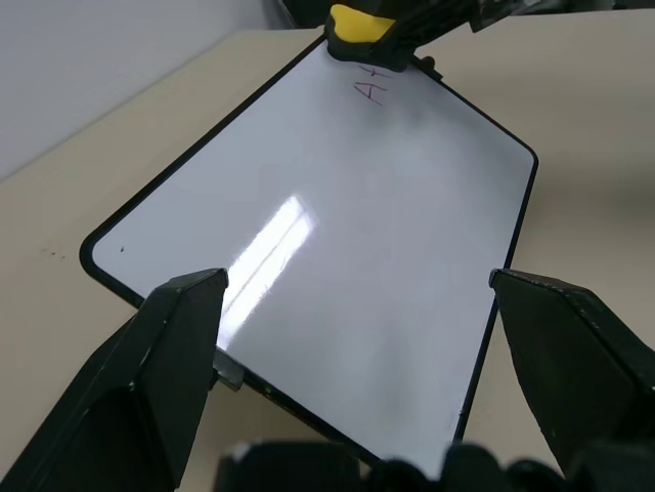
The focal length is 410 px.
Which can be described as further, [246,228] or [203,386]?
[246,228]

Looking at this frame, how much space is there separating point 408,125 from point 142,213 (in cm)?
18.0

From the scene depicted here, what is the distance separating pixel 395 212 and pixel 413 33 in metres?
0.125

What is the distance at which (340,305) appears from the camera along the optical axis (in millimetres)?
193

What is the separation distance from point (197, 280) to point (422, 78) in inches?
10.69

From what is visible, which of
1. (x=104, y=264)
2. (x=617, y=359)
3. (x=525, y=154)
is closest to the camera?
(x=617, y=359)

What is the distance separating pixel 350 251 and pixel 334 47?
151 millimetres

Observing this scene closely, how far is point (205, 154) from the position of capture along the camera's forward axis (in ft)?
0.648

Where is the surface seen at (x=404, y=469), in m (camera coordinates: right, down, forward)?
(0.011, 0.031, 0.056)

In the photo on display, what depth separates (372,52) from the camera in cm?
27.1

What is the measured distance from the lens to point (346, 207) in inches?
8.70

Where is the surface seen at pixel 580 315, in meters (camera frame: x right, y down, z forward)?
(0.045, 0.012, 0.070)

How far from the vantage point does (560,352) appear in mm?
74

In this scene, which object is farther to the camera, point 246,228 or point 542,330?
point 246,228

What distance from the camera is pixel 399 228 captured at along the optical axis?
0.229 metres

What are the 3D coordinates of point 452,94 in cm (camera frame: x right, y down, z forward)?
(9.7, -11.9, 30.8)

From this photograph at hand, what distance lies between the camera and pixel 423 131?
0.274 m

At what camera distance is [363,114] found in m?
0.258

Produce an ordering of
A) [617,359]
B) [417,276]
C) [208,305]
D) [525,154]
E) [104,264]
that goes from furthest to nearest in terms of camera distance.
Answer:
[525,154] → [417,276] → [104,264] → [208,305] → [617,359]

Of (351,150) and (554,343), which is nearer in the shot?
(554,343)

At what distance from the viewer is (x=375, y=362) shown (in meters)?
0.187

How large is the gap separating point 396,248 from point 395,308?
0.035 metres

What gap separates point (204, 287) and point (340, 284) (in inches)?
4.58
